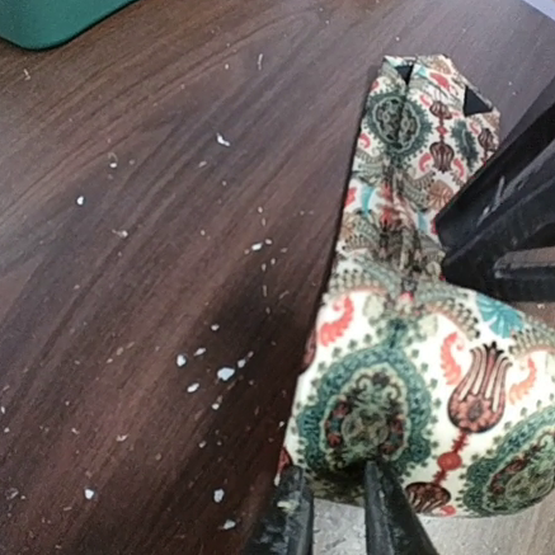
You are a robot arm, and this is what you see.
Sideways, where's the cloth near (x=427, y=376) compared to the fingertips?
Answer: Right by 1.6 centimetres
